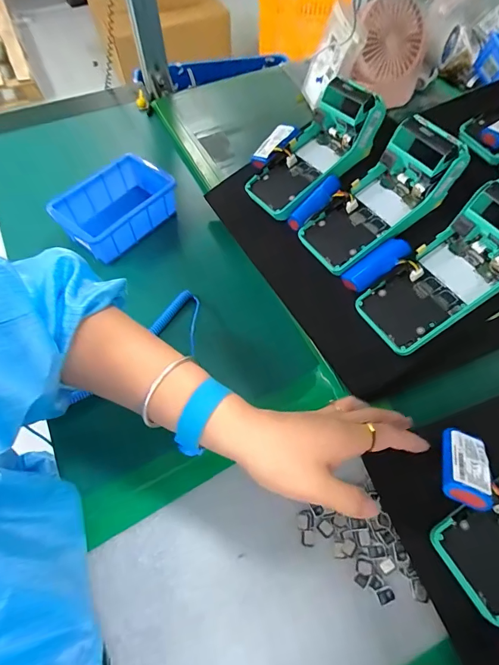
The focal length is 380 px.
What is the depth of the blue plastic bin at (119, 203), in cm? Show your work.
Endpoints: (73, 241), (163, 170)
Actual size ≈ 15.4 cm
Apparent size = √((163 − 73)² + (241 − 170)²) = 115 px
Depth = focal length × actual size ÷ apparent size = 380 × 15.4 ÷ 115 = 50.9 cm
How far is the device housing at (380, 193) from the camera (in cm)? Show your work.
Endpoints: (448, 133), (323, 266)
Actual size ≈ 19.8 cm
Apparent size = √((448 − 323)² + (266 − 133)²) = 183 px
Depth = focal length × actual size ÷ apparent size = 380 × 19.8 ÷ 183 = 41.1 cm
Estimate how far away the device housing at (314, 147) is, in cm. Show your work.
Endpoints: (371, 92), (269, 214)
Actual size ≈ 19.0 cm
Apparent size = √((371 − 269)² + (214 − 92)²) = 159 px
Depth = focal length × actual size ÷ apparent size = 380 × 19.0 ÷ 159 = 45.4 cm
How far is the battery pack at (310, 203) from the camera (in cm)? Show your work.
Endpoints: (338, 179), (290, 227)
Actual size ≈ 7.8 cm
Apparent size = √((338 − 290)² + (227 − 179)²) = 68 px
Depth = focal length × actual size ÷ apparent size = 380 × 7.8 ÷ 68 = 43.6 cm
